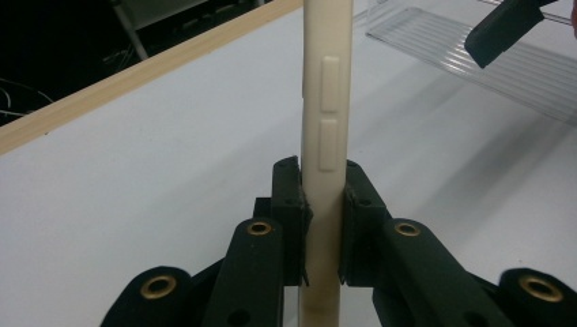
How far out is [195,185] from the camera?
9.52 inches

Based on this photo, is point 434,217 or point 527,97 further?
point 527,97

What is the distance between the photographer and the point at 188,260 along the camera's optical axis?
202mm

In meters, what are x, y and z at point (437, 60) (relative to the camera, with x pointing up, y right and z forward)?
(0.109, 0.157, 0.310)

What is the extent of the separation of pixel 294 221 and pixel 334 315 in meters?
0.035

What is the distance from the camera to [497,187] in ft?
0.695

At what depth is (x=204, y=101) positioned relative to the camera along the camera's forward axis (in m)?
0.311

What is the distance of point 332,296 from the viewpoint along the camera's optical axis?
8.9 cm

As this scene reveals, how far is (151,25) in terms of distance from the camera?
5.236 feet

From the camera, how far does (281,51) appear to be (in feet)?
1.171

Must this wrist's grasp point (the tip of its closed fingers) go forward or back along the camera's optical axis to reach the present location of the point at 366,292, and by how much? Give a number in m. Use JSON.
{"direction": "forward", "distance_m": 0.064}

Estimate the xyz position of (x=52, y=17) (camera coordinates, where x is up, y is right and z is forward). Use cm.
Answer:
(55.1, -88.8, 110.2)

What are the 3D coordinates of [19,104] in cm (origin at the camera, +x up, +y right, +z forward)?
(23.1, -104.1, 113.4)

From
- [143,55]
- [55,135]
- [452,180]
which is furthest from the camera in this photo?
[143,55]

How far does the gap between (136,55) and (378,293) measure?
5.544 feet

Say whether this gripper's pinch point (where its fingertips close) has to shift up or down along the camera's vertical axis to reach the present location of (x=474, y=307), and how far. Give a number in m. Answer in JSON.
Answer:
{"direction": "down", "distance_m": 0.016}

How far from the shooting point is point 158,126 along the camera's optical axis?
29.4 centimetres

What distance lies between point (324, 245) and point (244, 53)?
325 mm

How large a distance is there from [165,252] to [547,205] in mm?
266

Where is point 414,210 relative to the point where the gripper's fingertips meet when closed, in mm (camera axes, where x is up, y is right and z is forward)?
(-25, 79, 94)

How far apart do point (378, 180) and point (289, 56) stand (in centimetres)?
19.7

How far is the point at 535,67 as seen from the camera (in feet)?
0.935

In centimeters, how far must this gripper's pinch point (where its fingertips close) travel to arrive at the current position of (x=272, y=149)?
14.9

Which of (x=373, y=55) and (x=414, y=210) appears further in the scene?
(x=373, y=55)

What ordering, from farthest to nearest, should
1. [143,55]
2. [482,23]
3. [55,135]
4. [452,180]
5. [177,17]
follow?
[177,17] → [143,55] → [55,135] → [452,180] → [482,23]

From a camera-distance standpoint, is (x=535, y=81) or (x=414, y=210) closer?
(x=414, y=210)

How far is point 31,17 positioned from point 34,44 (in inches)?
3.73
